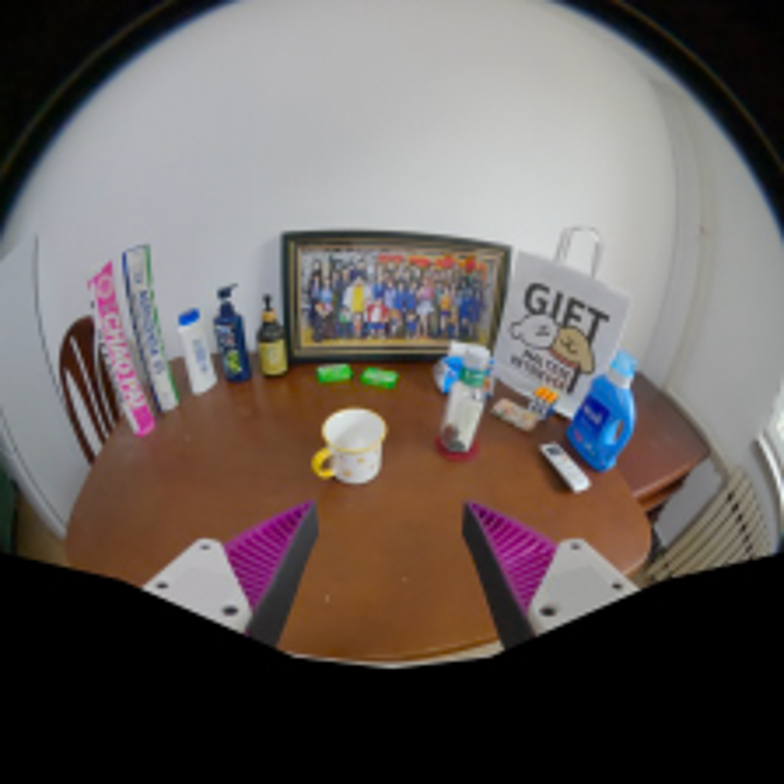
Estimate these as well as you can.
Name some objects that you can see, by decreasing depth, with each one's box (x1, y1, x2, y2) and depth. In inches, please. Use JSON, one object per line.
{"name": "framed group photo", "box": [284, 231, 511, 364], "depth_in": 29.0}
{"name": "green packet", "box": [315, 364, 354, 382], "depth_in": 28.7}
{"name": "green packet", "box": [360, 368, 399, 388], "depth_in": 28.4}
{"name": "white gift bag", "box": [494, 228, 630, 416], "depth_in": 24.1}
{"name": "dark blue pump bottle", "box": [214, 284, 252, 382], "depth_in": 23.8}
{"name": "white remote control", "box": [539, 444, 592, 494], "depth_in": 22.0}
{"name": "white bottle", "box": [178, 308, 217, 396], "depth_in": 22.0}
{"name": "blue detergent bottle", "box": [567, 350, 637, 472], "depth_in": 19.7}
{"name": "clear bottle", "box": [438, 346, 490, 455], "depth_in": 18.7}
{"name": "white enamel mug", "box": [312, 410, 388, 483], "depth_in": 17.0}

